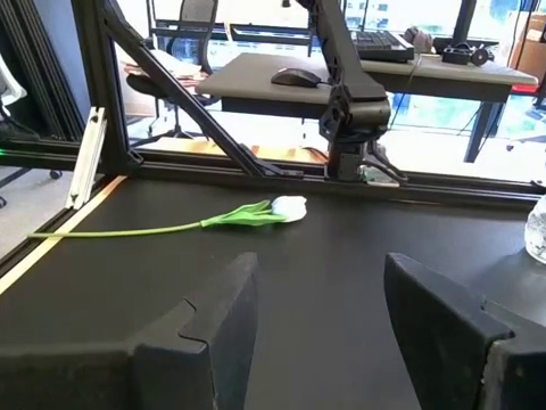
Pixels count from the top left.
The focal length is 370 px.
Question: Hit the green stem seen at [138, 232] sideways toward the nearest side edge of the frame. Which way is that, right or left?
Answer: left

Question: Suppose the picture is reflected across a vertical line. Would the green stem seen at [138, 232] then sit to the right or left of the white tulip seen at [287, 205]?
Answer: right

